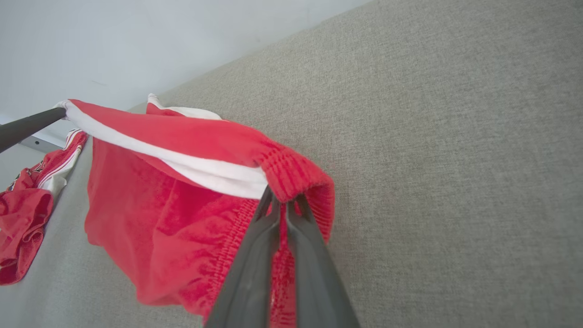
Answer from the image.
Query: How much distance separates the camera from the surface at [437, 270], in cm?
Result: 10.3 centimetres
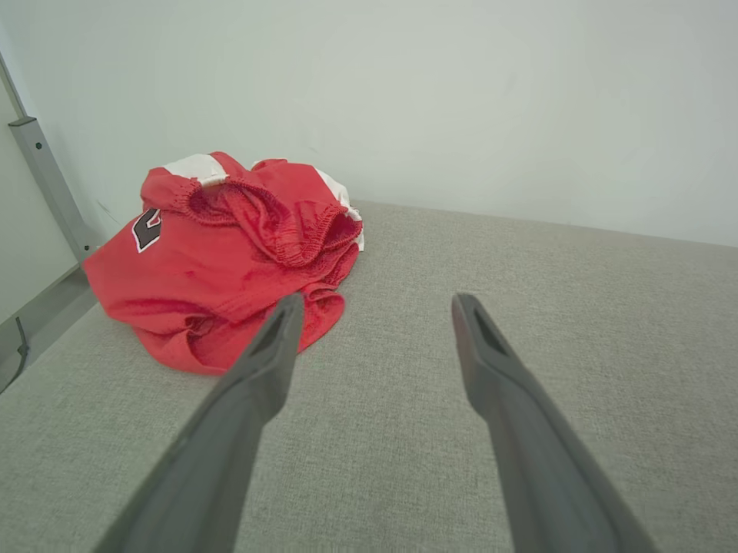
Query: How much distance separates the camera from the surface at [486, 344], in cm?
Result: 8.6 centimetres
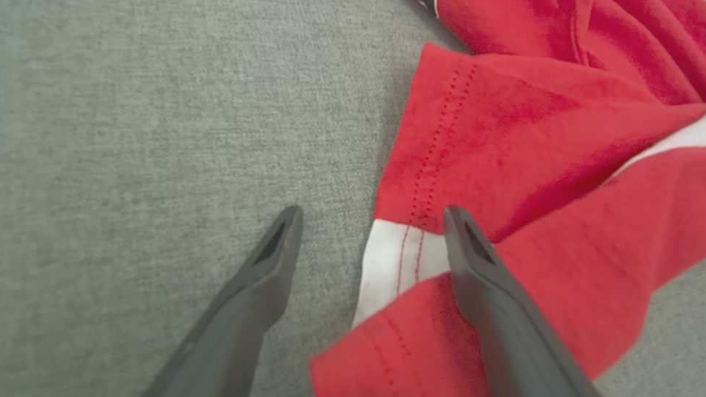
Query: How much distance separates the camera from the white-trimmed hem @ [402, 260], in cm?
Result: 10.1 centimetres
